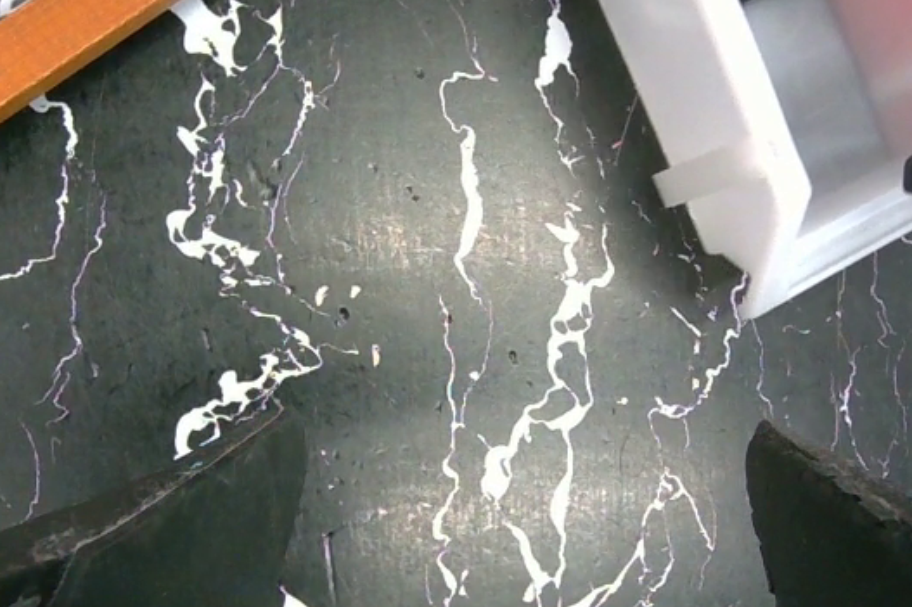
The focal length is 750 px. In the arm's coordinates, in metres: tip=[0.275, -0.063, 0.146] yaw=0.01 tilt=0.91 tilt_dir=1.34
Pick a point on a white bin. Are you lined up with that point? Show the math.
White bin: pixel (802, 85)
Spot straight below the gripper: (420, 385)
Error right in the image ≈ 0.158 m
Error up in the image ≈ 0.121 m
Image right, in the arm's axes = (cos(yaw), sin(yaw)) = (cos(0.01), sin(0.01)) = (1.000, 0.010)
Image up, in the arm's axes = (-sin(yaw), cos(yaw)) = (-0.010, 1.000)
Move = error right × image right + error up × image up = 0.158 × (1.000, 0.010) + 0.121 × (-0.010, 1.000) = (0.157, 0.123) m
New position = tip + move = (0.275, -0.063) + (0.157, 0.123) = (0.432, 0.060) m
Length of the move = √(0.157² + 0.123²) = 0.199 m
Lined up (within 0.02 m)? 0.199 ≥ 0.02, so no
